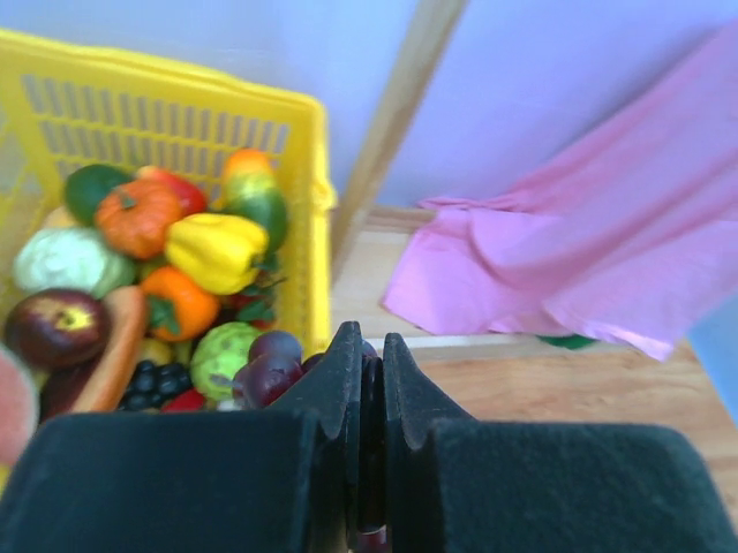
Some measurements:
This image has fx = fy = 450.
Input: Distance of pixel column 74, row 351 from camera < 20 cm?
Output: No
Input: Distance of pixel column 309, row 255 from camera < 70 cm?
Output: Yes
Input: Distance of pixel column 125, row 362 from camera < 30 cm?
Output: No
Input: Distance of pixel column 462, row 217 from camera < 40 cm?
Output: No
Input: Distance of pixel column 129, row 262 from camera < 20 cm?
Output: No
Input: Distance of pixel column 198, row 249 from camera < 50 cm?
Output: Yes
